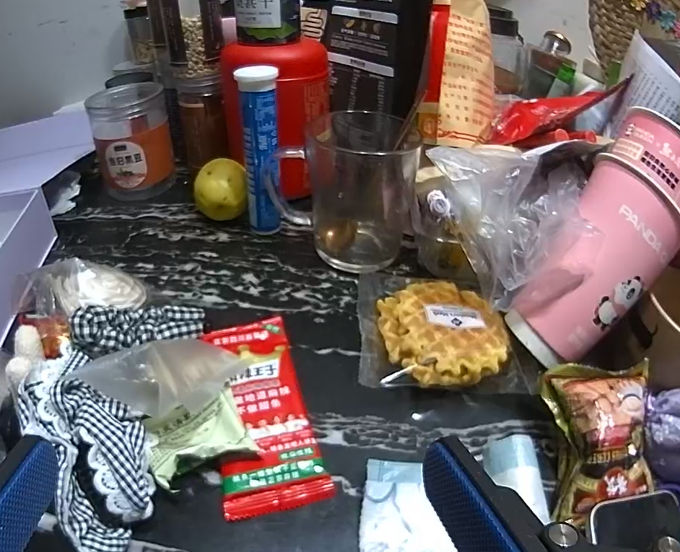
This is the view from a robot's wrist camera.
Question: Give the depth of pixel column 334, row 81 relative to the camera. Roughly is fine.
Answer: Depth: 414 mm.

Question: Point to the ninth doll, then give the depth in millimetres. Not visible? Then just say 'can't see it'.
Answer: can't see it

Question: Where in the image do you see the tipped pink cup, and how far from the camera (in millimetres)? Not visible? Then just say 'can't see it'.
Answer: column 619, row 241, 233 mm

Question: What's the distance from my viewpoint to the red snack packet at column 272, row 414? Roughly is fine. Not visible? Then just say 'can't see it'.
Answer: Maybe 243 mm.

Question: Give the pixel coordinates of a waffle pack. Not visible? Then just say 'can't see it'.
Answer: column 442, row 335

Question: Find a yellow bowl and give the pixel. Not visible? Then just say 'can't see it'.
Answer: can't see it

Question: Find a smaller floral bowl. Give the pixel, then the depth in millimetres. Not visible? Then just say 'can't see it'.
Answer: can't see it

